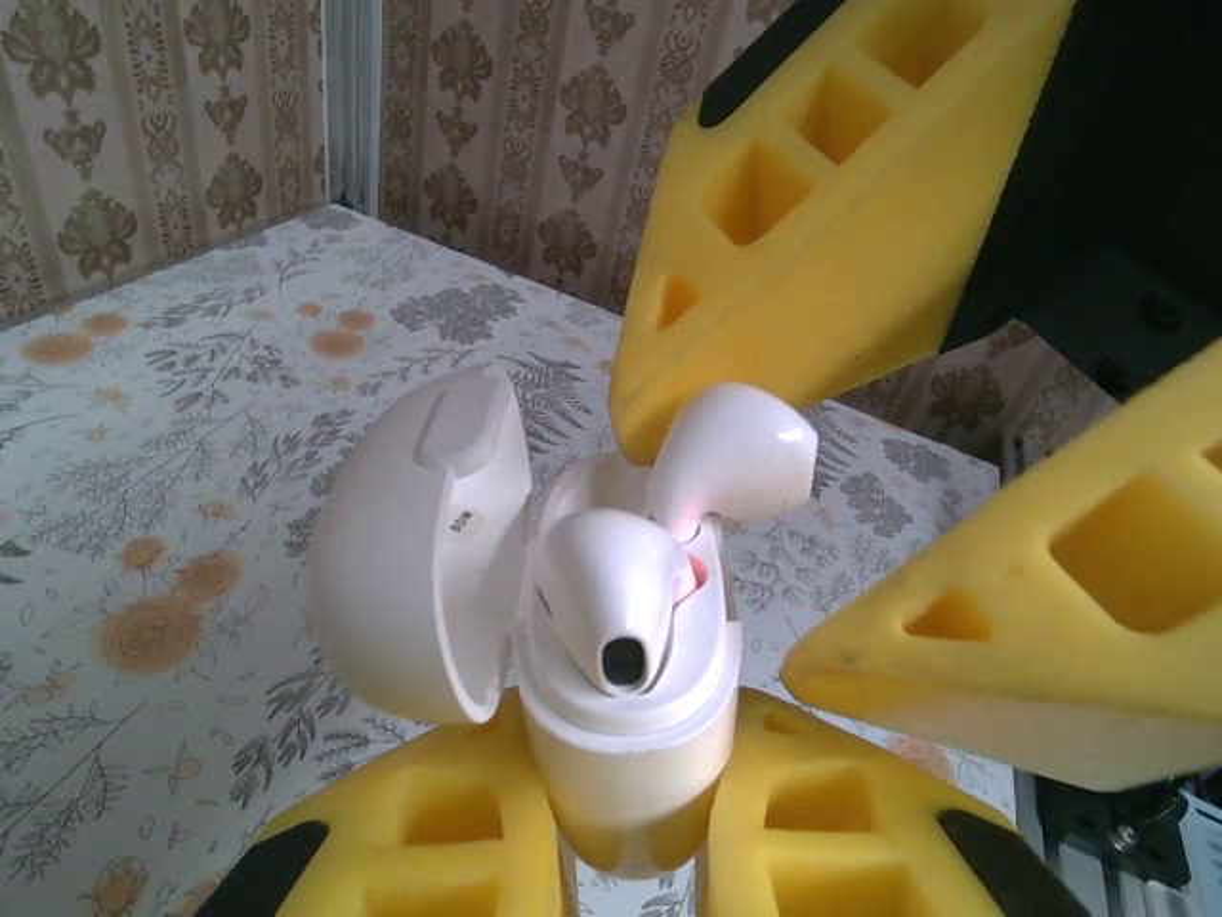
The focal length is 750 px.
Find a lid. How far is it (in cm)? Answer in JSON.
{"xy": [417, 545], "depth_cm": 5.7}
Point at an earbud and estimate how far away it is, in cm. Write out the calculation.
Position in the image: (736, 457)
Endpoints: (706, 390), (744, 523)
Apparent size = sqrt((744 - 706)^2 + (523 - 390)^2) = 138 px
Physical size ≈ 1.5 cm
Distance from the camera = focal length * physical size / apparent size = 750 * 1.5 / 138 = 8.2 cm
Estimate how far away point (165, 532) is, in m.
0.41
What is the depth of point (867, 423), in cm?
66.4
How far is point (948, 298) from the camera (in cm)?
10.7
